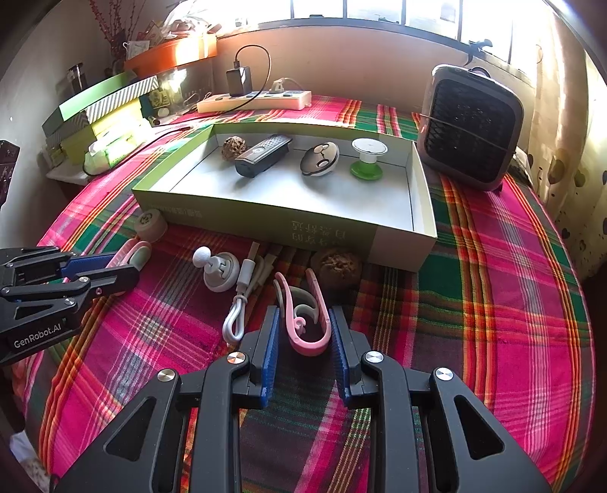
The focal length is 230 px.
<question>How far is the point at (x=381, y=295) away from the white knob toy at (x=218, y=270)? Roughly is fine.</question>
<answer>Around 0.10m.</answer>
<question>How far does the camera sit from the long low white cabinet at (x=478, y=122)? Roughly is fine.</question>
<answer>I don't see the long low white cabinet anywhere in the frame.</answer>
